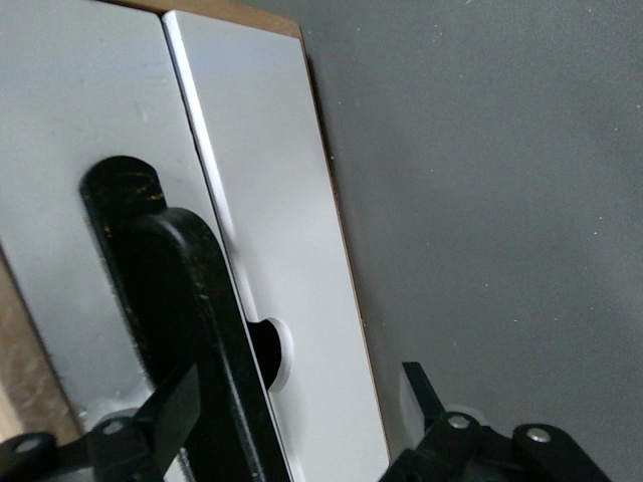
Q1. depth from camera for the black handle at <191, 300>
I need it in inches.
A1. Roughly 5.1in from the viewpoint.

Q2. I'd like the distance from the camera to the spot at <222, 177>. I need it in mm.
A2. 164mm from the camera.

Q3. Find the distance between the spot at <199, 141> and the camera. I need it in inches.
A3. 6.3in or so.

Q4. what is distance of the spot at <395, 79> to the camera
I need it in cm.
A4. Looks like 23.3cm.

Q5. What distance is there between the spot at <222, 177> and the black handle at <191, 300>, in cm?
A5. Straight line: 5.8cm.

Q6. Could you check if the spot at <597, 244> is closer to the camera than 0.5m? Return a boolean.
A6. true

